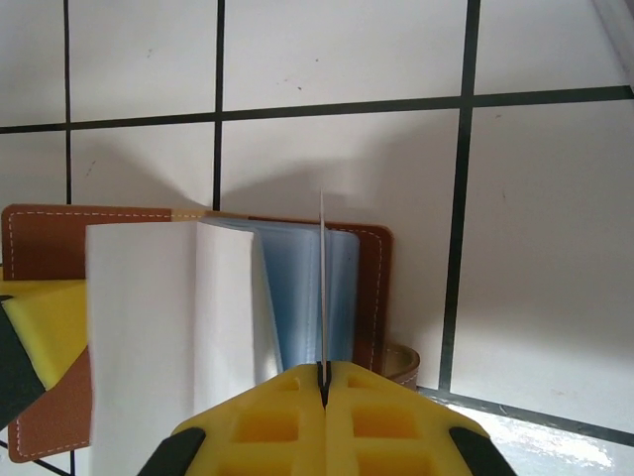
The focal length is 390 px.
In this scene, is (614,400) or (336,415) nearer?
(336,415)

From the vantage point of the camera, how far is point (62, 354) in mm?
137

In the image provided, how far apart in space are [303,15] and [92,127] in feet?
0.409

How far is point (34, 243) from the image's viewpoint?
15.2 cm

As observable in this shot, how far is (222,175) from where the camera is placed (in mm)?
168

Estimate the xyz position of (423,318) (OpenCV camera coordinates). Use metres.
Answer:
(0.037, 0.027, 0.137)

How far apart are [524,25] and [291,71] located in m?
0.080

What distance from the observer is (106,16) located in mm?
190

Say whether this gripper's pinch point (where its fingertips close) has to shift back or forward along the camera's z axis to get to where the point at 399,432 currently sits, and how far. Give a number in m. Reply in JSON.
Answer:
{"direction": "back", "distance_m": 0.022}

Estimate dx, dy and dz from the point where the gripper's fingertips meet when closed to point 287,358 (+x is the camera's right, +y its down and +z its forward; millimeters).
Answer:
(-12, 4, 38)

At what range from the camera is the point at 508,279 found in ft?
0.409

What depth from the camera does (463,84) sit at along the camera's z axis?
12.6 cm

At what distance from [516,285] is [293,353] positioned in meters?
0.075

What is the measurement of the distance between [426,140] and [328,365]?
0.084 metres

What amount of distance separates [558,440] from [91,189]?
228mm

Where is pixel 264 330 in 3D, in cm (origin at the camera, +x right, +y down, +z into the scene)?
(-1.6, 2.8, 12.3)

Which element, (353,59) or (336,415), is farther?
(353,59)

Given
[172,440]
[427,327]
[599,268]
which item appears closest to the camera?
[172,440]

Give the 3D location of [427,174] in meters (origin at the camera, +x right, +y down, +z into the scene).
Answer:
(0.038, -0.023, 0.133)

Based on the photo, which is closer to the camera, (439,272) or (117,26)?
(439,272)

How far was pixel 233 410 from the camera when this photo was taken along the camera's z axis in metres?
0.070

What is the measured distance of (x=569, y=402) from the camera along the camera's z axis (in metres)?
0.120

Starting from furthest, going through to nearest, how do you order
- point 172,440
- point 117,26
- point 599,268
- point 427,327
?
point 117,26, point 427,327, point 599,268, point 172,440

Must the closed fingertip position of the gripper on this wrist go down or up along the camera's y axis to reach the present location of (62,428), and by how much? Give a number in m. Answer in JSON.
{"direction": "down", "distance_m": 0.042}

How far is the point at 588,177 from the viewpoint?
114 millimetres

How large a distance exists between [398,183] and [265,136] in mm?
58

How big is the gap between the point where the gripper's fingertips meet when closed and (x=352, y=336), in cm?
5.2
